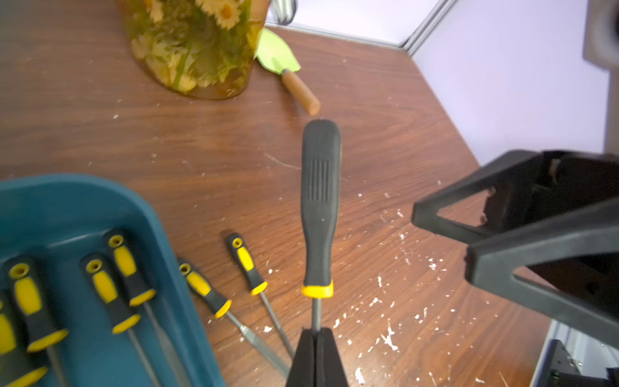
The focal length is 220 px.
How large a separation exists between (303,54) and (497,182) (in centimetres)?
40.8

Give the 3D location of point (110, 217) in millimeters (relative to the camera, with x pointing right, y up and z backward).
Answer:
(-156, -6, -169)

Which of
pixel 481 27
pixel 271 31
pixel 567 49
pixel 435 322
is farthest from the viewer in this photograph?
pixel 481 27

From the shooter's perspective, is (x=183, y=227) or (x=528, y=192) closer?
(x=528, y=192)

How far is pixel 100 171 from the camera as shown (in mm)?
203

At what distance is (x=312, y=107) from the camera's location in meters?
0.32

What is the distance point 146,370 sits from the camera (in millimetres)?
166

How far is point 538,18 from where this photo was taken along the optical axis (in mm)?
483

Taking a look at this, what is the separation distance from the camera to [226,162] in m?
0.26

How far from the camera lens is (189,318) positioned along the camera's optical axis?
13.7 centimetres

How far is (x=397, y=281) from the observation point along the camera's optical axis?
0.31 m

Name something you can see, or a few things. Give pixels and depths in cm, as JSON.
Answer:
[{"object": "storage box", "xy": [84, 187], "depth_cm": 14.0}]

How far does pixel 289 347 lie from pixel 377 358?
11.0 cm

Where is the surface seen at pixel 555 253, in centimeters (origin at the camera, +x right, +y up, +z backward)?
(9.2, -1.5, -8.1)

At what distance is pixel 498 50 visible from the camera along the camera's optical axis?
0.54m

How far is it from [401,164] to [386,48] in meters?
0.39

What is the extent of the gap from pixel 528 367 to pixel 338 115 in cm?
51.7

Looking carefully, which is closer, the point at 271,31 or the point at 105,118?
the point at 105,118
